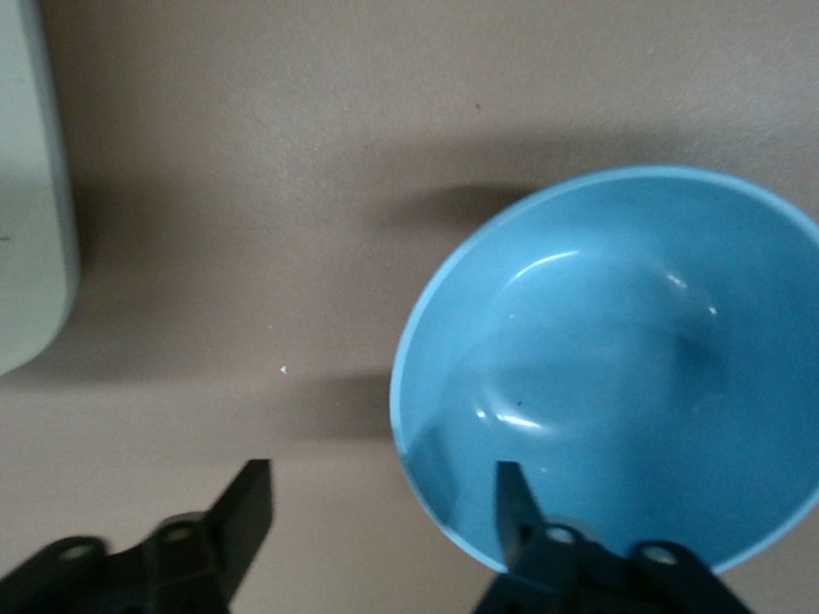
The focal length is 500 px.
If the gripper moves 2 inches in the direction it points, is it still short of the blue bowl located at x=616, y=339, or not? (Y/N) N
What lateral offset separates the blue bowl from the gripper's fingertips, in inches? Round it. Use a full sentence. Taken left-right from the claw, the blue bowl is located 3 inches to the right.
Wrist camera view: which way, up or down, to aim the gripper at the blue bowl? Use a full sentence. To point right at the blue bowl, the image-frame shift for the gripper is up.
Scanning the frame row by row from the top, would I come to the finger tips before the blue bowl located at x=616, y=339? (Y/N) N.
